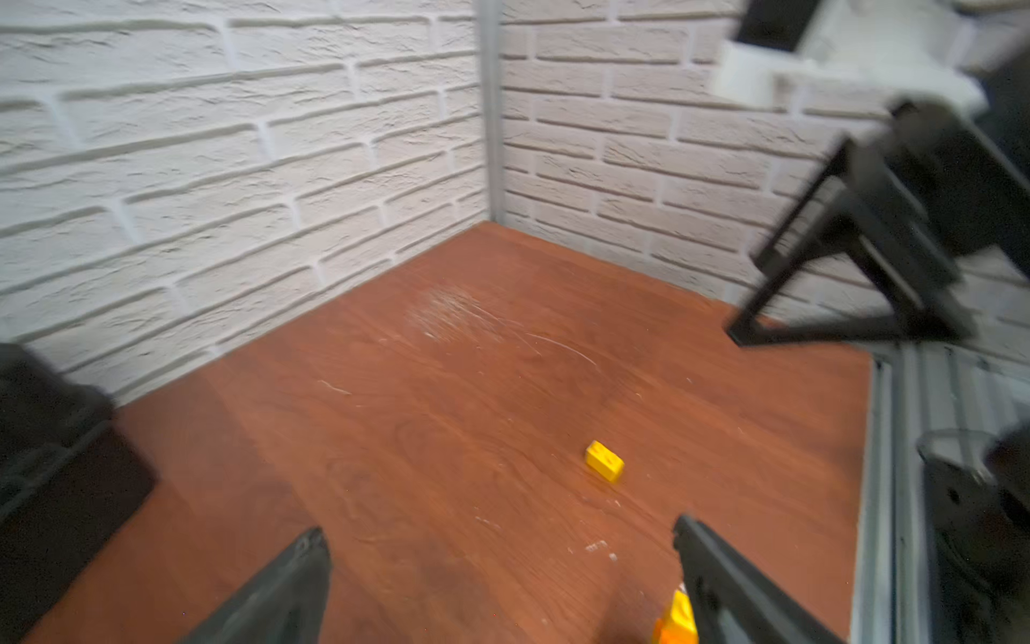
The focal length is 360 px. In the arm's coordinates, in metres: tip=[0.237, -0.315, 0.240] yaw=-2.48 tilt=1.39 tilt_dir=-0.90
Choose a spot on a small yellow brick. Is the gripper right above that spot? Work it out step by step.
Small yellow brick: at (602, 459)
Going straight down, the gripper lands: below the image
Gap right in the image ≈ 0.085 m
Gap up in the image ≈ 0.159 m
Image right, in the arm's axes = (cos(yaw), sin(yaw)) = (cos(-2.48), sin(-2.48)) = (-0.789, -0.614)
Image up, in the arm's axes = (-sin(yaw), cos(yaw)) = (0.614, -0.789)
Move = gap right * image right + gap up * image up = 0.085 * (-0.789, -0.614) + 0.159 * (0.614, -0.789) = (0.031, -0.178) m
Target = tip + move = (0.237, -0.315) + (0.031, -0.178) = (0.268, -0.493) m
Length of the move = sqrt(0.031^2 + (-0.178)^2) = 0.181 m
Lined up (within 0.02 m)? 0.181 >= 0.02, so no
